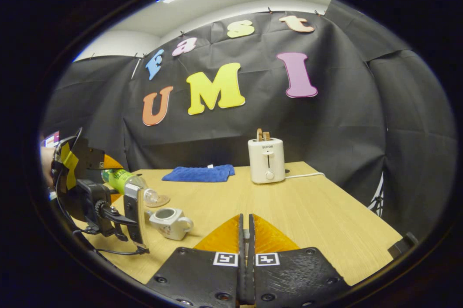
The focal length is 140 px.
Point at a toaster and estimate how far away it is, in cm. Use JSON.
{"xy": [266, 160], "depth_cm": 46.7}
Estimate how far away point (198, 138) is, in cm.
75.5
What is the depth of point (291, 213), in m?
0.277
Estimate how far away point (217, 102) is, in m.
0.706
